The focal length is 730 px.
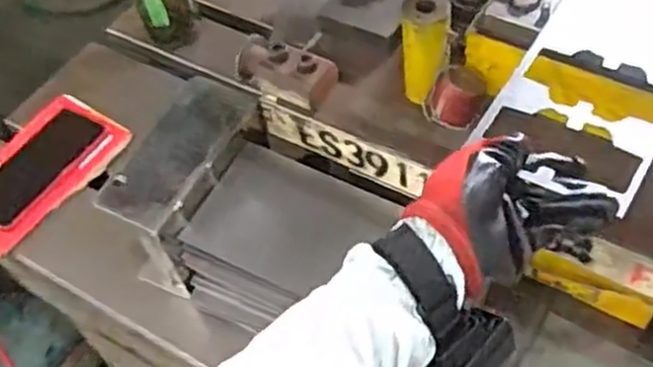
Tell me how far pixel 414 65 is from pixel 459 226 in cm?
23.8

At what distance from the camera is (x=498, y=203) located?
458mm

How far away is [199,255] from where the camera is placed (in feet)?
2.210

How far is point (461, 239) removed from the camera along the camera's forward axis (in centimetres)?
42.4

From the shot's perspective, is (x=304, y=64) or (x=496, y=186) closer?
(x=496, y=186)

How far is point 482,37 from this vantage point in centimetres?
63.3

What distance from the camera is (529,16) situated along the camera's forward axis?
0.596 m

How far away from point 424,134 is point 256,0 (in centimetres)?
43.6

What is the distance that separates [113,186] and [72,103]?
0.286m

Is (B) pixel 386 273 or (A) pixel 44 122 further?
(A) pixel 44 122

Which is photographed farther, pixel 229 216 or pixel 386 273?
pixel 229 216

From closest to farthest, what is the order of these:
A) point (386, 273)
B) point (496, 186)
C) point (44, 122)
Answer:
point (386, 273) → point (496, 186) → point (44, 122)

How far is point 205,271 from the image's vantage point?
0.681m

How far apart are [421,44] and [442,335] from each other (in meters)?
0.289

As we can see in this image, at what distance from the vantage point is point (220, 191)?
0.677 m

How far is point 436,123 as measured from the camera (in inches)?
25.27

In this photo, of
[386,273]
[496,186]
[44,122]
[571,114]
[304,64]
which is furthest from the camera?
[44,122]

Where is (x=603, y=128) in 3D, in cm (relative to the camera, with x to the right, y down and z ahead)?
(20.0, -3.9, 51.6)

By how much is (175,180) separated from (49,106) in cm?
31.9

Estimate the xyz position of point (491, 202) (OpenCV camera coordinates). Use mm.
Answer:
(104, 13, 452)

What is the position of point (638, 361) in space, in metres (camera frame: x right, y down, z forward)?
(0.280, 0.160, 0.625)

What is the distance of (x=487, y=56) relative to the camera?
0.635 m
